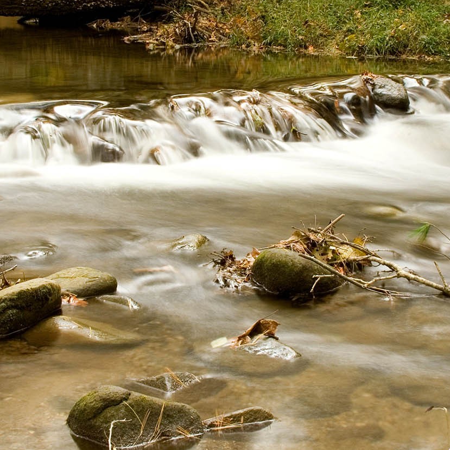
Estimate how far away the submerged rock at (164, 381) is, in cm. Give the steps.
Edge pixels: (136, 382), (199, 379)
Physical size ≈ 28.2 cm
Apparent size = √((199 - 136)² + (382 - 379)²) = 63 px
Focal length ≈ 820 px
Distance = focal length · physical size / apparent size = 820 · 28.2 / 63 = 367.0 cm
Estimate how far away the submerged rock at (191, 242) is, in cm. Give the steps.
Edge pixels: (171, 243), (208, 241)
Physical size ≈ 25.4 cm
Apparent size = √((208 - 171)² + (243 - 241)²) = 37 px
Distance = focal length · physical size / apparent size = 820 · 25.4 / 37 = 562.9 cm
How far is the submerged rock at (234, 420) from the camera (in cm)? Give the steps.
Edge pixels: (204, 428), (273, 415)
Physical size ≈ 28.6 cm
Apparent size = √((273 - 204)² + (428 - 415)²) = 70 px
Distance = focal length · physical size / apparent size = 820 · 28.6 / 70 = 335.0 cm
